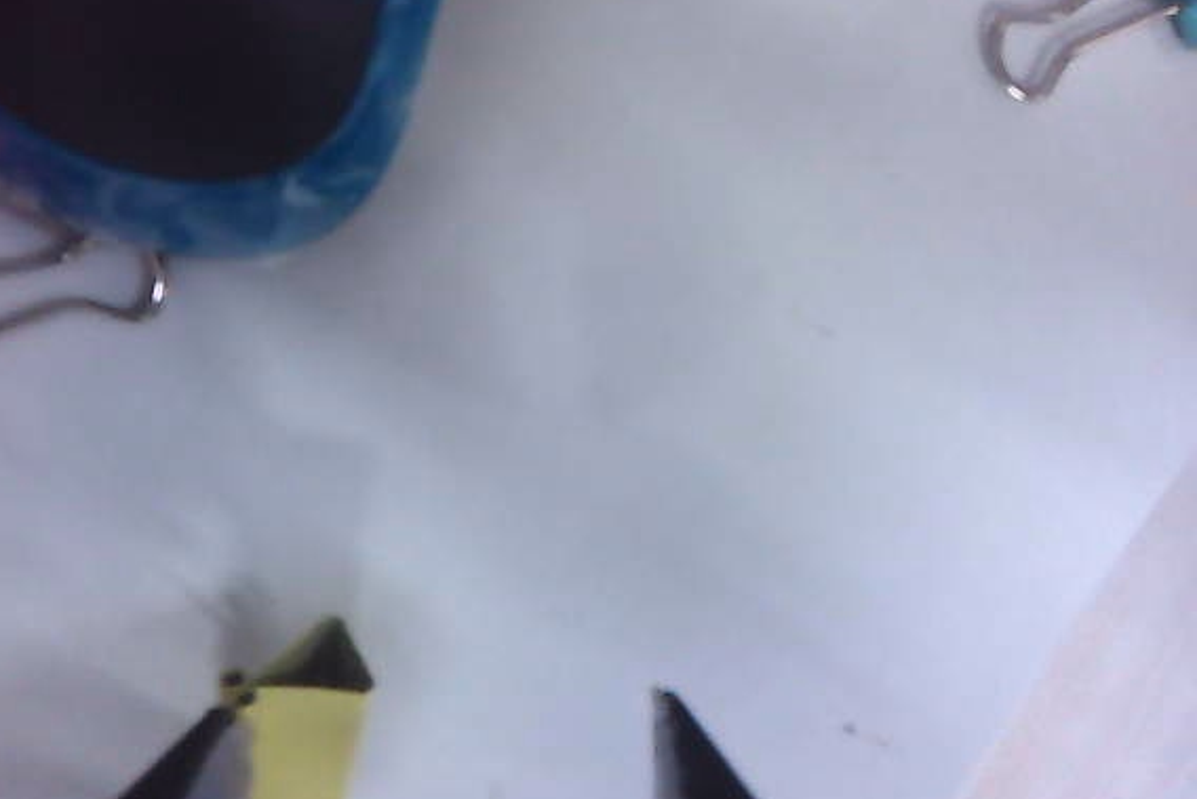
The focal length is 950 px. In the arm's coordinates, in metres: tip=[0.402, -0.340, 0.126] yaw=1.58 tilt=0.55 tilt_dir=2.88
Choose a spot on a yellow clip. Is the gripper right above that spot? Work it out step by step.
Yellow clip: pixel (304, 732)
Going straight down, the gripper lands at: (427, 621)
Error right in the picture ≈ -0.015 m
Error up in the picture ≈ -0.007 m
Picture right, in the arm's axes = (cos(yaw), sin(yaw)) = (cos(1.58), sin(1.58)) = (-0.009, 1.000)
Picture up, in the arm's axes = (-sin(yaw), cos(yaw)) = (-1.000, -0.009)
Move = error right × picture right + error up × picture up = -0.015 × (-0.009, 1.000) + (-0.007) × (-1.000, -0.009) = (0.007, -0.015) m
Goal = tip + move = (0.402, -0.340) + (0.007, -0.015) = (0.409, -0.355) m
Distance to move = √(0.007² + (-0.015)²) = 0.017 m
Lined up (within 0.02 m)? 0.017 < 0.02, so yes
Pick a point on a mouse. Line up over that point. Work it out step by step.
Mouse: pixel (165, 26)
Going straight down, the gripper lands at: (427, 621)
Error right in the picture ≈ -0.028 m
Error up in the picture ≈ 0.067 m
Picture right, in the arm's axes = (cos(yaw), sin(yaw)) = (cos(1.58), sin(1.58)) = (-0.009, 1.000)
Picture up, in the arm's axes = (-sin(yaw), cos(yaw)) = (-1.000, -0.009)
Move = error right × picture right + error up × picture up = -0.028 × (-0.009, 1.000) + 0.067 × (-1.000, -0.009) = (-0.067, -0.029) m
Goal = tip + move = (0.402, -0.340) + (-0.067, -0.029) = (0.335, -0.369) m
Distance to move = √((-0.067)² + (-0.029)²) = 0.073 m
Lined up to begin with (within 0.02 m)? 0.073 ≥ 0.02, so no
